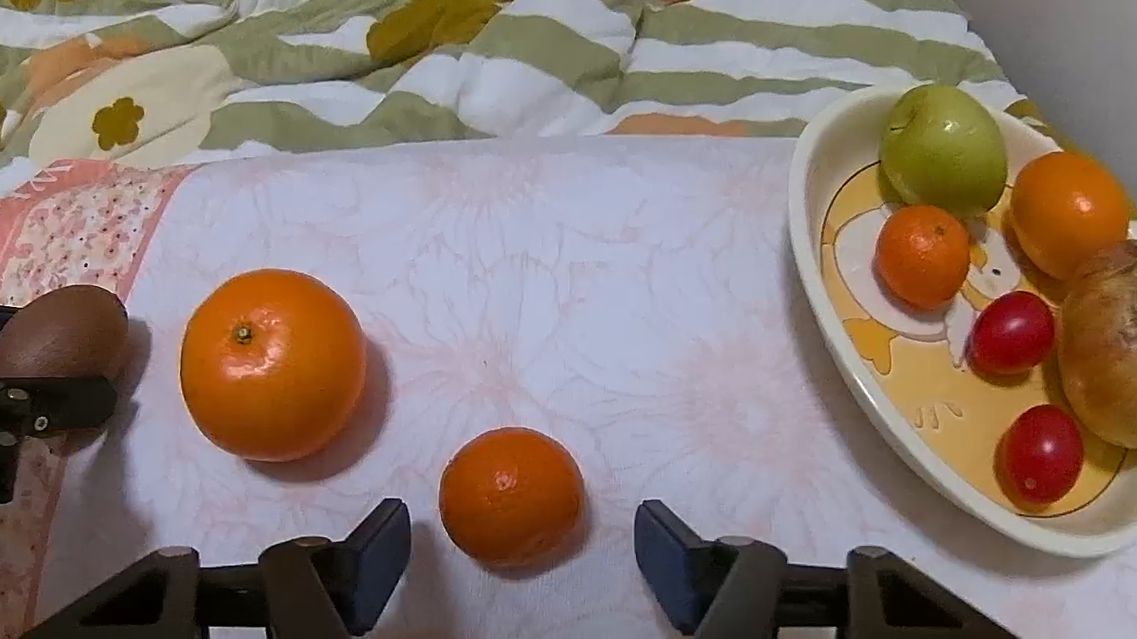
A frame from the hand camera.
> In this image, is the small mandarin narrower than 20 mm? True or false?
false
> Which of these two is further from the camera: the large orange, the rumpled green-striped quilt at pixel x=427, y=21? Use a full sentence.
Checking the large orange against the rumpled green-striped quilt, the farther from the camera turns out to be the rumpled green-striped quilt.
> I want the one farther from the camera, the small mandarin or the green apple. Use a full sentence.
Of the small mandarin and the green apple, the more remote from the camera is the green apple.
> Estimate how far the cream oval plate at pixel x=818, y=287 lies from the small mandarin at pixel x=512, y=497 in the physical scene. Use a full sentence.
As the crow flies, the small mandarin to the cream oval plate is 104 mm.
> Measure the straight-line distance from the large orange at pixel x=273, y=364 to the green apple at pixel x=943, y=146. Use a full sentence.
The 3D distance between the large orange and the green apple comes to 235 mm.
